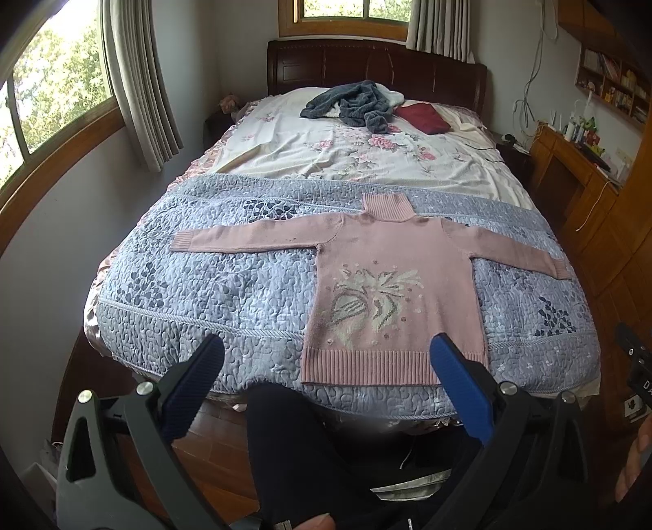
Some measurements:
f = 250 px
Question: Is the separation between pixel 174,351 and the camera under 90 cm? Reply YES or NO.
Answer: YES

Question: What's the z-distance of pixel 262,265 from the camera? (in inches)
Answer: It's about 25.9 in away.

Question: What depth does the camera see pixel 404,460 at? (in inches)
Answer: I'd estimate 27.0 in.

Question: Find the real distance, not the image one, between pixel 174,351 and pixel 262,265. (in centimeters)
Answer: Roughly 32.6 cm.

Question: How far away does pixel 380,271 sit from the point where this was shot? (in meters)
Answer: Looks like 0.653 m.

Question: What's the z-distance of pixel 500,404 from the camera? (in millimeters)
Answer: About 63 mm from the camera.

